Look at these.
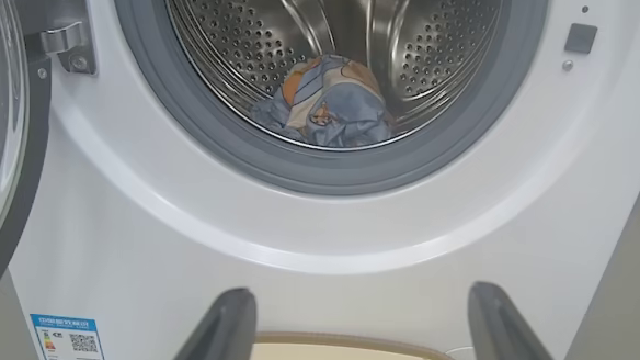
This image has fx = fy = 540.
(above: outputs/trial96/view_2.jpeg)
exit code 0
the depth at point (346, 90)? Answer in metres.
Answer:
0.597 m.
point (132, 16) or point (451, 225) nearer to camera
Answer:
Point (132, 16).
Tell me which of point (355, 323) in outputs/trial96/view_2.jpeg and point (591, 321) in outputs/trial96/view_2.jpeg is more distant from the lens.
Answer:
Point (591, 321) in outputs/trial96/view_2.jpeg.
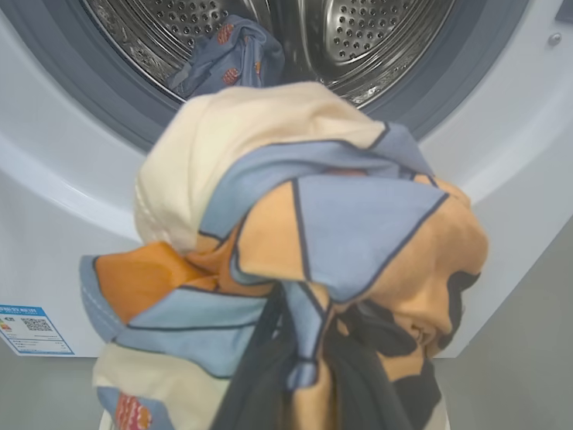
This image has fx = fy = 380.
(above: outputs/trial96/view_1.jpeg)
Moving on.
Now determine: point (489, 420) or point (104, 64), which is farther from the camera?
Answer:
Point (489, 420).
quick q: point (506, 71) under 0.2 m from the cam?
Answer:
No.
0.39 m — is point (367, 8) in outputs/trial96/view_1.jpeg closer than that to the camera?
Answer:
No.
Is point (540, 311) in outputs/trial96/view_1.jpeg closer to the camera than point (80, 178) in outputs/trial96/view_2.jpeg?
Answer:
No.
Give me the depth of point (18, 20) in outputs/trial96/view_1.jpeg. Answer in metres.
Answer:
0.230 m.
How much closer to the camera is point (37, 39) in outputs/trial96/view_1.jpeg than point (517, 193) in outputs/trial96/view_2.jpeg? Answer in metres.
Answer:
0.230 m.
